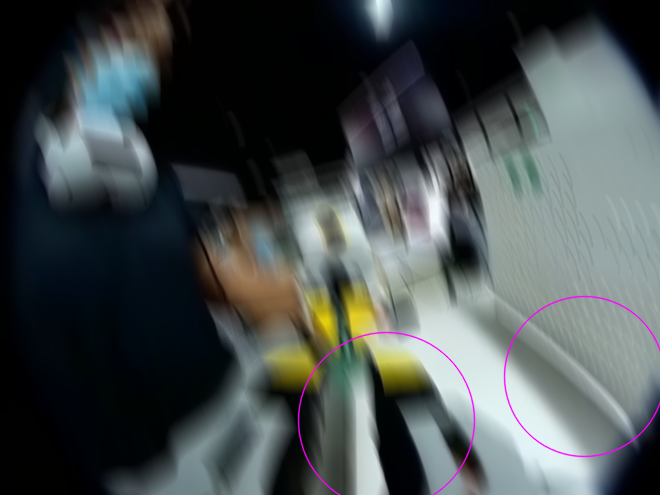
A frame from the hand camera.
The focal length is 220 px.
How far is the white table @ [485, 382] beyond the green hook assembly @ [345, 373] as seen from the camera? 5.6 inches
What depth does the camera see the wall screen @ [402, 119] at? 25.1 inches
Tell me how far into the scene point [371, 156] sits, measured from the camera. 34.6 inches
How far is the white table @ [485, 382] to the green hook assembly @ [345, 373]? 12.2 inches
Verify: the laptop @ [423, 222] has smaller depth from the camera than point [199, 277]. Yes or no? No
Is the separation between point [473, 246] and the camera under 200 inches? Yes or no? Yes
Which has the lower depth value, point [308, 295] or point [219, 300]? Point [308, 295]
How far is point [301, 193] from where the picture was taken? 207.0 inches
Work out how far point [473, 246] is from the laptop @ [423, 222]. 71.0 inches
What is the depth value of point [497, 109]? 103.2 inches
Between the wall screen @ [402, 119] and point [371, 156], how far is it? 10.2 inches
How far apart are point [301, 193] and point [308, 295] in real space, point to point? 212.0 inches
